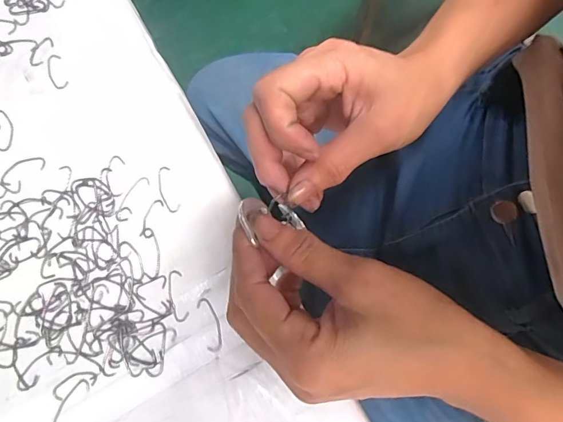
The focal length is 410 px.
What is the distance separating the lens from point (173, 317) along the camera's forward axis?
1.056ft

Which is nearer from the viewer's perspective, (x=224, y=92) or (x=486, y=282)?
(x=486, y=282)

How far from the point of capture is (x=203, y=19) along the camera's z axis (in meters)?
1.248

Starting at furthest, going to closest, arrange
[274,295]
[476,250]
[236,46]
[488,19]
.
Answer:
[236,46], [476,250], [488,19], [274,295]

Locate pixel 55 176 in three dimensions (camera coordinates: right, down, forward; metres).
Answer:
(-0.190, -0.029, 0.348)

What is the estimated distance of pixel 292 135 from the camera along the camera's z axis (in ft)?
0.631

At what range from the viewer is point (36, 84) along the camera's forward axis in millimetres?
366

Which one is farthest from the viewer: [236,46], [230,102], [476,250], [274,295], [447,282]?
[236,46]

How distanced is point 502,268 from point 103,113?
34.4cm

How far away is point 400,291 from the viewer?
17.2 cm

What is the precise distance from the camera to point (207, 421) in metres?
0.305

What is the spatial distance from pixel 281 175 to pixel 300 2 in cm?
128.5

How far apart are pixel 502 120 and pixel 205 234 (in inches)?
9.74

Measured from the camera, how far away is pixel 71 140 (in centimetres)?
35.4

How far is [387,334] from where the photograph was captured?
16.7 cm

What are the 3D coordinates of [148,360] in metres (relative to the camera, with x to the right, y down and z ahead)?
(-0.101, 0.113, 0.314)

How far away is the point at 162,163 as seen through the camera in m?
0.348

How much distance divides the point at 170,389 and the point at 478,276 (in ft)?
0.814

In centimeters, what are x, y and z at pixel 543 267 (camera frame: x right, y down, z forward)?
(18.1, 3.9, 28.5)

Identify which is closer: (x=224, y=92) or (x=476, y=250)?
(x=476, y=250)

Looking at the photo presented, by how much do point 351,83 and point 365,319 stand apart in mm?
110

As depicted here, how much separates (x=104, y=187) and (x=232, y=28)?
1.072 m
